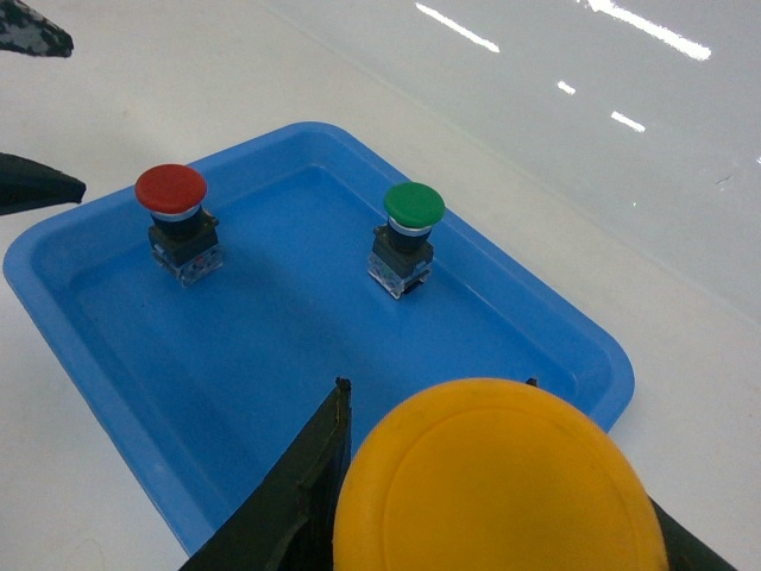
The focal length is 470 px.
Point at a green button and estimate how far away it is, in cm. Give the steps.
Location: (415, 206)
Opposite edges: (384, 205), (444, 205)
Apparent span = 444 - 384 = 60 px
Physical span ≈ 3.7 cm
Depth = focal length * physical span / apparent span = 470 * 3.7 / 60 = 29.0 cm
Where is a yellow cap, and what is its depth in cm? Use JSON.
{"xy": [500, 482], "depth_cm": 6.3}
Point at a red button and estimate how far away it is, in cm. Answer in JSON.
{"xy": [170, 192], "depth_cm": 26.8}
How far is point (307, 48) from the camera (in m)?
0.559
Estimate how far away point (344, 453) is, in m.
0.079
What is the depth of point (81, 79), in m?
0.455
